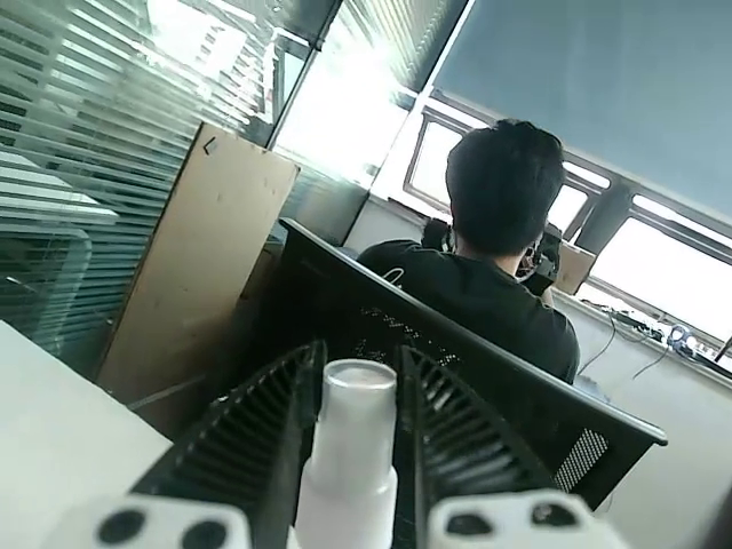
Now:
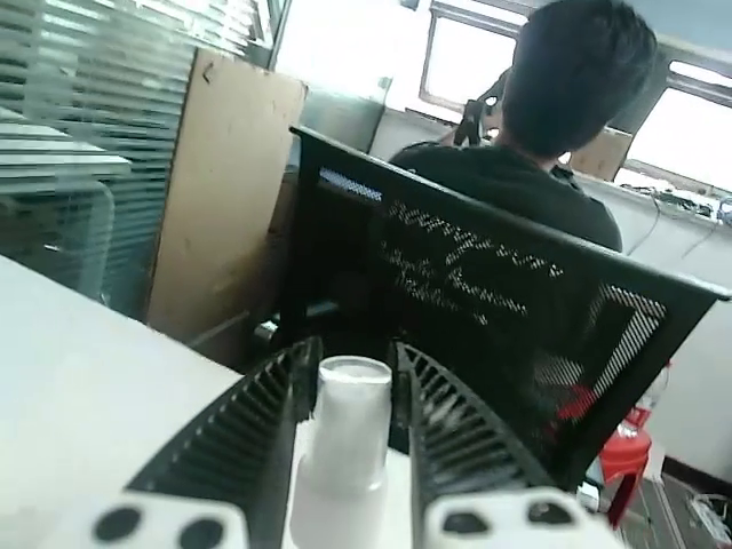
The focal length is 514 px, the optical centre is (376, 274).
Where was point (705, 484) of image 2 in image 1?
out of view
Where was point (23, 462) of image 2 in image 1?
out of view
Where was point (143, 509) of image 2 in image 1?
on the gripper
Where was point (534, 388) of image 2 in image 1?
hidden
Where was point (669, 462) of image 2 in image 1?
out of view
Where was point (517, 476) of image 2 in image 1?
on the gripper
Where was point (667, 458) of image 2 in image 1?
out of view
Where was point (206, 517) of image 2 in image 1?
on the gripper
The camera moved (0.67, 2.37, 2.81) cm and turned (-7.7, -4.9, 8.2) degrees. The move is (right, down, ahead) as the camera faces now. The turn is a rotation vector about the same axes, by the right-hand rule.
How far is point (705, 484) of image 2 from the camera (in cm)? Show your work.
In image 1: out of view, so can't triangulate
Estimated depth ≈ 208.5 cm
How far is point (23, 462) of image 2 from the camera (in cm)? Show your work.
In image 1: out of view, so can't triangulate
Estimated depth ≈ 32.8 cm
